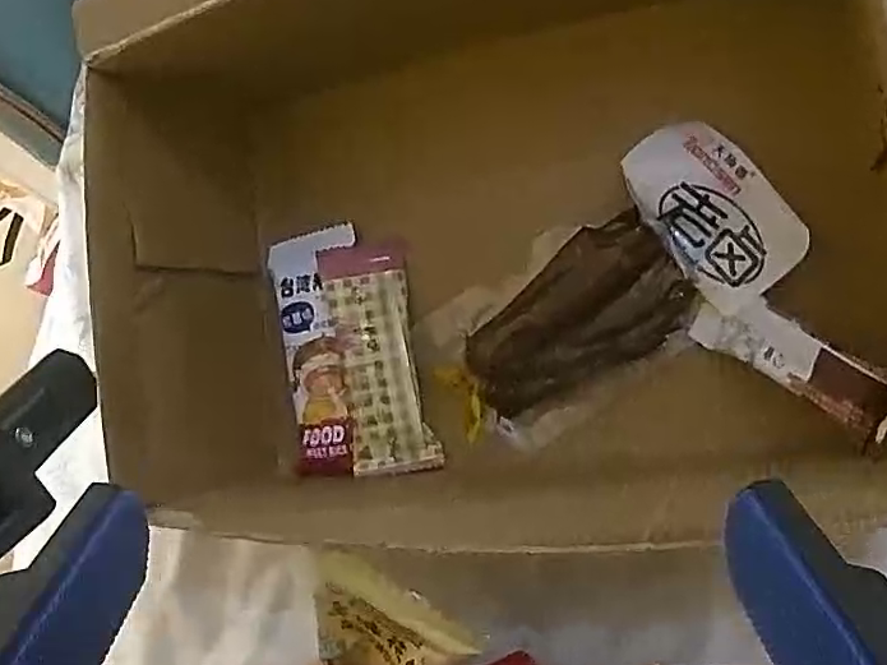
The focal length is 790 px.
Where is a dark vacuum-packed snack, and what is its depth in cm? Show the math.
Location: (611, 294)
Edge pixels: (484, 402), (666, 248)
Span in the image = √((666 − 484)² + (402 − 248)²) = 238 px
Actual span ≈ 9.1 cm
Distance = focal length × actual span ÷ span in the image = 790 × 9.1 ÷ 238 = 30.2 cm
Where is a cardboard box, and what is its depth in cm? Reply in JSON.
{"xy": [442, 58], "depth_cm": 32.8}
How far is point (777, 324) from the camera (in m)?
0.247
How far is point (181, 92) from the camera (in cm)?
32.9
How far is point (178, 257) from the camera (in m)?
0.323
